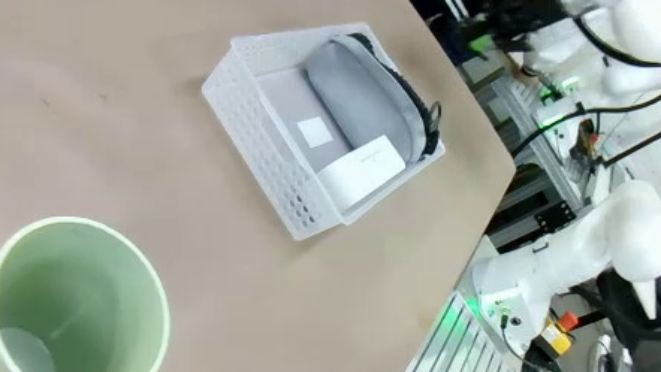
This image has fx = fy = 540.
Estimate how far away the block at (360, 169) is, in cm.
56.3
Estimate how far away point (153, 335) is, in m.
0.25
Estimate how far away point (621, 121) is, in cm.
249.6
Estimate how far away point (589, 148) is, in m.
2.07
